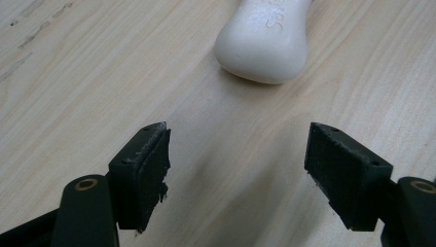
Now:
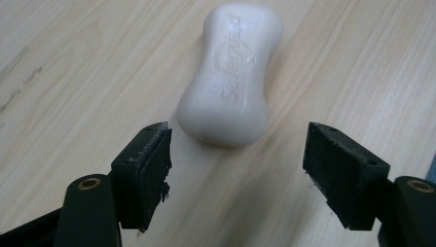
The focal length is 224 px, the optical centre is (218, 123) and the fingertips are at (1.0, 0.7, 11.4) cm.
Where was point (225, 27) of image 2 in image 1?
out of view
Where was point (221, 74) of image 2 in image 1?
[266, 5]
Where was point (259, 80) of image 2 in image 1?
[303, 16]
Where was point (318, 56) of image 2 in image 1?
[357, 9]
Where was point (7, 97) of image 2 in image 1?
[36, 29]
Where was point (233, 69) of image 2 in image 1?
[278, 2]
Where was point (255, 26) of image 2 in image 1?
out of view
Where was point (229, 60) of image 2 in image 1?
out of view
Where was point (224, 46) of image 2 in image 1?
out of view
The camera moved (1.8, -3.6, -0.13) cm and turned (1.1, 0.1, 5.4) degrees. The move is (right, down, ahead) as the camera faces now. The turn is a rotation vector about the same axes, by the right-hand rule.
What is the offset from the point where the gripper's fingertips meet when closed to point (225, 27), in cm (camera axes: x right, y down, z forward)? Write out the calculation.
Same point in image 1: out of view, so can't triangulate
Depth by eye ≈ 13.1 cm
Right of the camera = (x - centre x) · depth / focal length = (225 - 218) · 13.1 / 224 = 0.4 cm
Down from the camera = (y - centre y) · depth / focal length = (27 - 123) · 13.1 / 224 = -5.6 cm
From the fingertips = (right, down, depth) - fingertips = (0.4, -5.6, 13.1) - (1.0, 0.7, 11.4) = (-0.6, -6.3, 1.7) cm
Would the fingertips close on that exact spot? no
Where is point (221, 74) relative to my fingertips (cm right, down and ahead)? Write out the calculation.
Same point in image 1: (266, 5)
Lens distortion: small
Without the rotation = (266, 5) rotated by (-1.1, -0.1, -5.4) degrees = (254, 7)
Shift in y = 7 - 74 = -67 px
Pixels from centre = 7 - 123 = -116 px
Depth = (focal length · move down - pixels from centre · move ahead) / shift = (224 · (-3.6) - (-116) · (-0.13)) / (-67) = (-806.4 - 15.08) / (-67) = -821.48 / (-67) = 12.3 cm
Right of the camera = (x - centre x) · depth / focal length = (221 - 218) · 12.3 / 224 = 0.2 cm
Down from the camera = (y - centre y) · depth / focal length = (74 - 123) · 12.3 / 224 = -2.7 cm
From the fingertips = (right, down, depth) - fingertips = (0.2, -2.7, 12.3) - (1.0, 0.7, 11.4) = (-0.8, -3.4, 0.9) cm
Would the fingertips close on that exact spot? no
